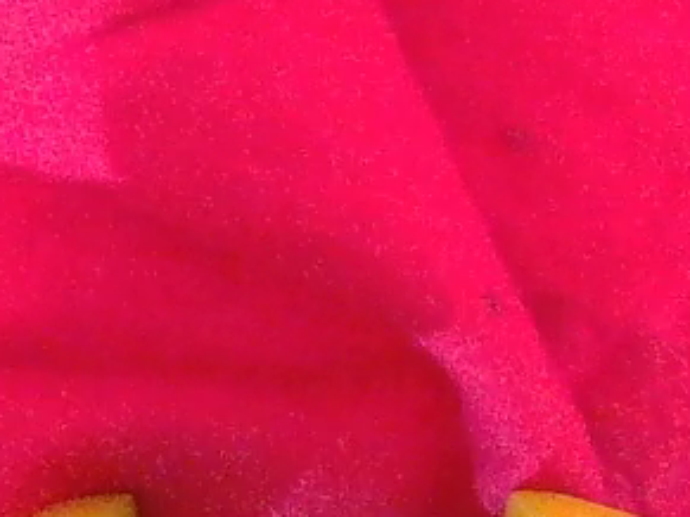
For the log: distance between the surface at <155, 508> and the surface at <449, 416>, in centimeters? 3.1 cm
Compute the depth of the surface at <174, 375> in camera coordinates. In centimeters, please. 9.3 cm
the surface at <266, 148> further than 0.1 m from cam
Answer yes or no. no
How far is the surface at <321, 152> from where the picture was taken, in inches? 3.4 in
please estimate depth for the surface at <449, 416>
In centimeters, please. 9.8 cm
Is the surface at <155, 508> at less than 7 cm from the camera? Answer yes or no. no
